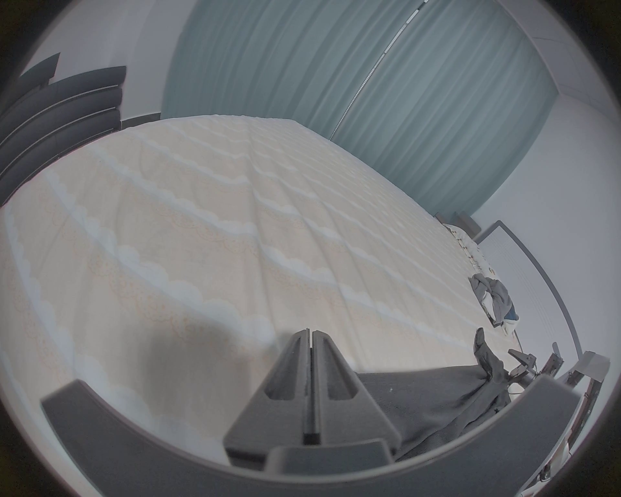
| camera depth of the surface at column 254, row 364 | 8.9 centimeters |
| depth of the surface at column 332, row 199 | 30.6 centimeters |
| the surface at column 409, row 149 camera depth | 111.9 centimeters |
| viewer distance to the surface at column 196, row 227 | 13.3 centimeters |
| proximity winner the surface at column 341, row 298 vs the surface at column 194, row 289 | the surface at column 194, row 289 |
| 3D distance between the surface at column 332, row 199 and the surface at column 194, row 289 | 26.7 centimeters |
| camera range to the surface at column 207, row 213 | 14.9 centimeters |
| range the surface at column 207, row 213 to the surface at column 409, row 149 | 154.4 centimeters |
